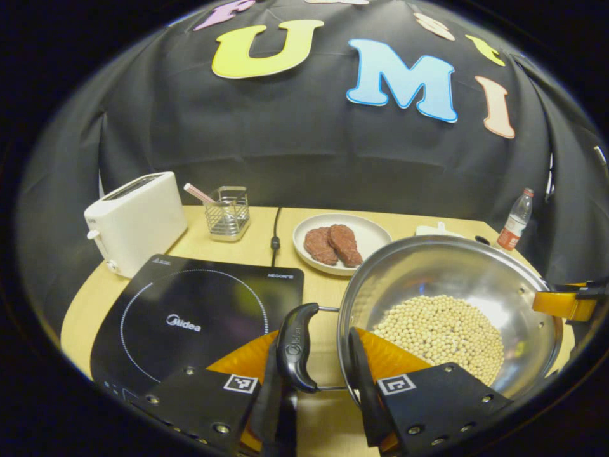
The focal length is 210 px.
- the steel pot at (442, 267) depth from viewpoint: 0.224 m.
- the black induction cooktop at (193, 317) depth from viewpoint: 0.217 m.
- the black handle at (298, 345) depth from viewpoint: 0.104 m.
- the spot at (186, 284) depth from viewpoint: 0.269 m.
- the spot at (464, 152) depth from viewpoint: 0.468 m.
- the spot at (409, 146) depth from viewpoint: 0.504 m.
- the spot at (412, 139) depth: 0.491 m.
